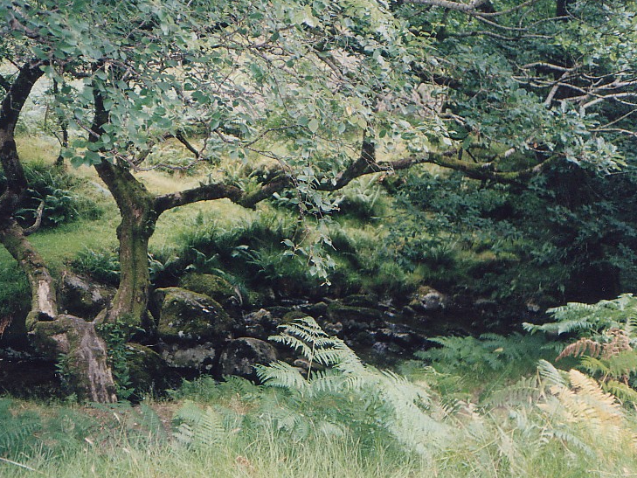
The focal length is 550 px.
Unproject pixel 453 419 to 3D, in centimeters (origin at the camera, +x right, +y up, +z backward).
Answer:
(85, -115, -353)

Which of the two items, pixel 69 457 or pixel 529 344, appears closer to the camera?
pixel 69 457

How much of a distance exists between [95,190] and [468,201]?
17.3 feet

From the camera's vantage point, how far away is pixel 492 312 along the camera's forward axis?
7.77 meters

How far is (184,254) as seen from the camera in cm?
758

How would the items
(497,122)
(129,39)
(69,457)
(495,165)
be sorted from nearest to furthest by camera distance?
(69,457) < (129,39) < (497,122) < (495,165)

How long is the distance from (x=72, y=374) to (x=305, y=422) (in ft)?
10.7

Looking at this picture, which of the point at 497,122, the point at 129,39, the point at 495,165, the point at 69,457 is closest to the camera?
the point at 69,457

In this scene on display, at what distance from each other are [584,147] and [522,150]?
67cm

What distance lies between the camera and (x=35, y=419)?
12.7 ft

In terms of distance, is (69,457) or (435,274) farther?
(435,274)

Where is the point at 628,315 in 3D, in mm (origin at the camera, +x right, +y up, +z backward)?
(2806, -696, -5063)

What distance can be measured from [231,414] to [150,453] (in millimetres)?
676

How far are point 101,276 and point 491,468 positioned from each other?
559 centimetres

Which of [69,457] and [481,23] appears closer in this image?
[69,457]

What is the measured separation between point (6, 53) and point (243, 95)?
2.90m

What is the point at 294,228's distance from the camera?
833 cm

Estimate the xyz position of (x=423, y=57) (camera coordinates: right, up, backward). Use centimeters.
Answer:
(109, 188, -570)

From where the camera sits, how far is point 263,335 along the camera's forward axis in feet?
23.2

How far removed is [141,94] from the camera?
136 inches

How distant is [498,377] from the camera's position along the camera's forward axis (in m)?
6.12

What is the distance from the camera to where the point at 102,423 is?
12.5 ft

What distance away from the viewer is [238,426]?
3.51 m
